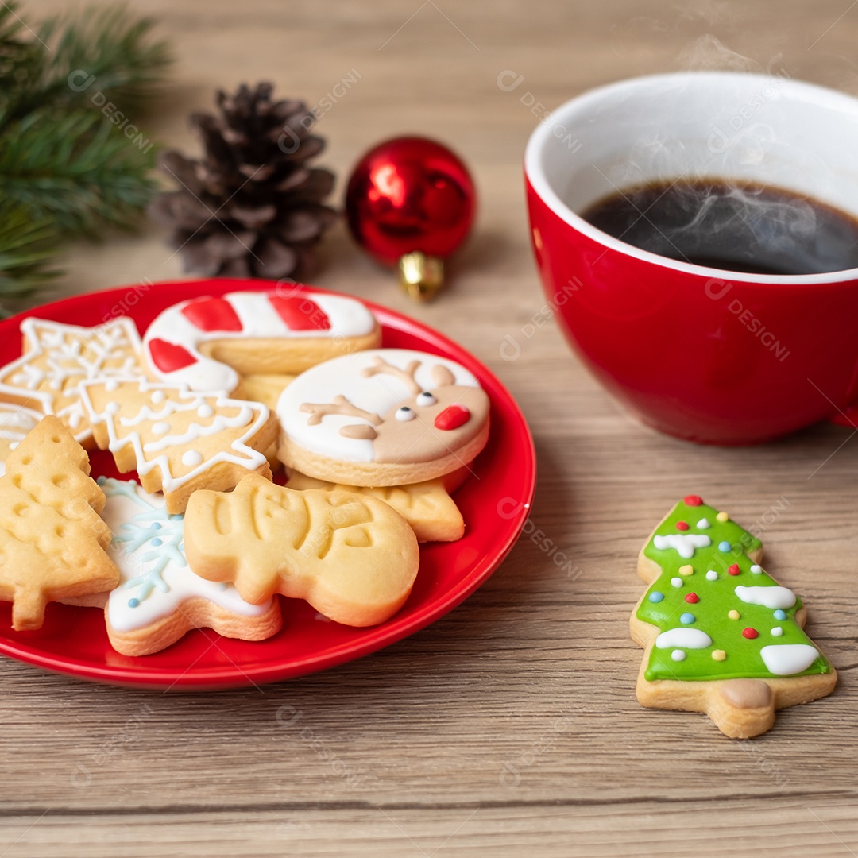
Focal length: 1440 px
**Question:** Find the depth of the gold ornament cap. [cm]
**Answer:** 45.4

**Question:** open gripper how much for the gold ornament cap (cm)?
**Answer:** 1.5

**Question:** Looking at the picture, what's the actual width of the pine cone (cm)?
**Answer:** 5.6

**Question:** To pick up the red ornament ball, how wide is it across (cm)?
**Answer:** 4.1

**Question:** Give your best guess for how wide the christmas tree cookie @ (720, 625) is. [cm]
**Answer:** 5.5

